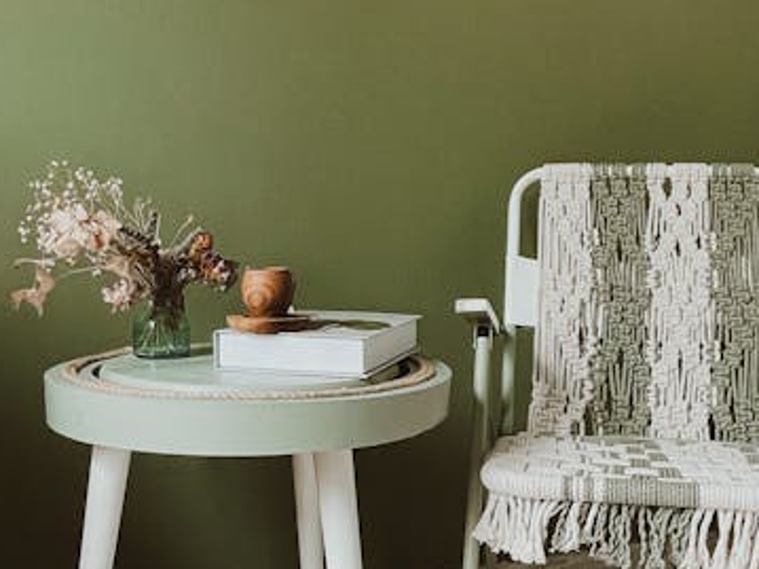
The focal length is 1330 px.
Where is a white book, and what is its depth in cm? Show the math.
Pixel: (322, 343)
Opposite edges: (214, 354), (417, 335)
Size in pixels = √((417 − 214)² + (354 − 335)²) = 204 px
Real size ≈ 24.6 cm
Depth = focal length × real size ÷ size in pixels = 1330 × 24.6 ÷ 204 = 160.4 cm
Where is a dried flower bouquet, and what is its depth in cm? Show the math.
Pixel: (115, 248)
Opposite edges: (26, 210), (227, 288)
Size in pixels = √((227 − 26)² + (288 − 210)²) = 216 px
Real size ≈ 27.3 cm
Depth = focal length × real size ÷ size in pixels = 1330 × 27.3 ÷ 216 = 168.1 cm
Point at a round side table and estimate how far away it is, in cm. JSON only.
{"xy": [239, 430], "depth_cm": 146.6}
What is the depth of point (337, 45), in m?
2.026
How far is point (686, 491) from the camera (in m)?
1.565
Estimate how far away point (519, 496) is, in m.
1.601
